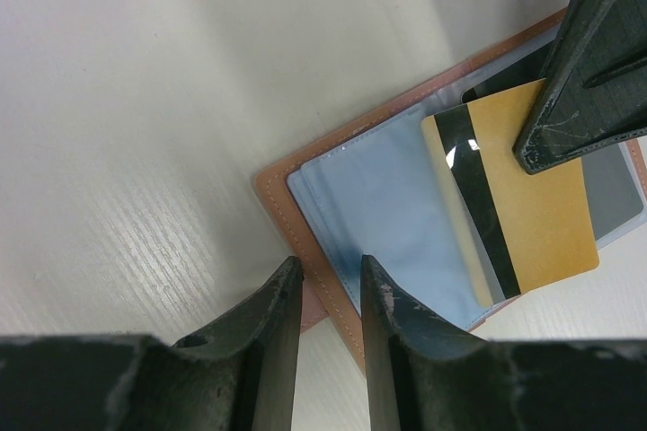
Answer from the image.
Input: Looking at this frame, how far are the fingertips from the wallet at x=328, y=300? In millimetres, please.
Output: 15 mm
